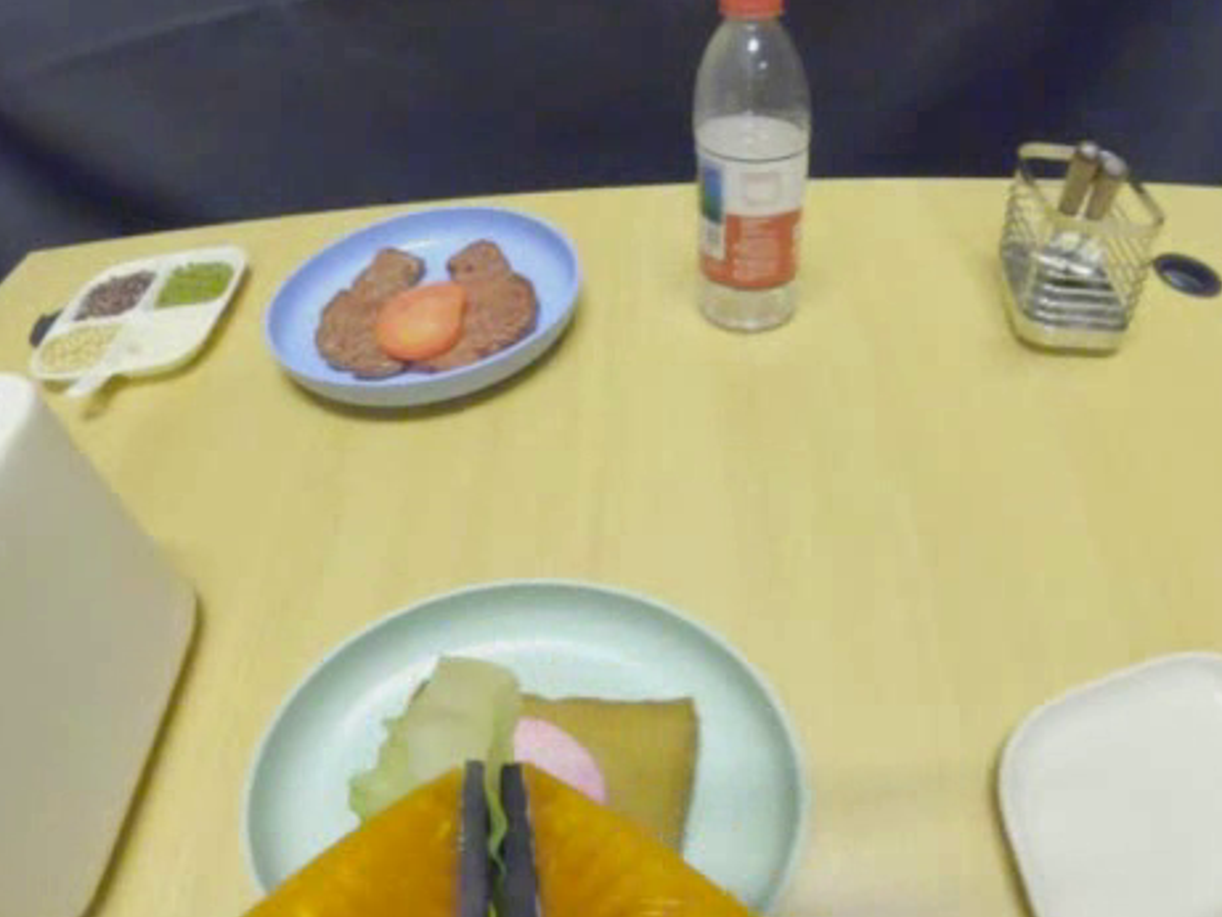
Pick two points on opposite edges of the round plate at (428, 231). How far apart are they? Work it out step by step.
Actual size: about 21.3 cm
Edge pixels: (274, 350), (580, 263)
Size in pixels = sqrt((580 - 274)^2 + (350 - 263)^2) = 318 px
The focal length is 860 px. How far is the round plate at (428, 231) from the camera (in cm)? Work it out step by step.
Distance from the camera = focal length * actual size / size in pixels = 860 * 21.3 / 318 = 57.6 cm
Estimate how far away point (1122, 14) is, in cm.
57.7
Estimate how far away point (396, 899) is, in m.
0.094
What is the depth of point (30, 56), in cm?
69.6
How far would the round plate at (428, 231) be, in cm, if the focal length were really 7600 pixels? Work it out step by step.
Distance from the camera = focal length * actual size / size in pixels = 7600 * 21.3 / 318 = 509.1 cm
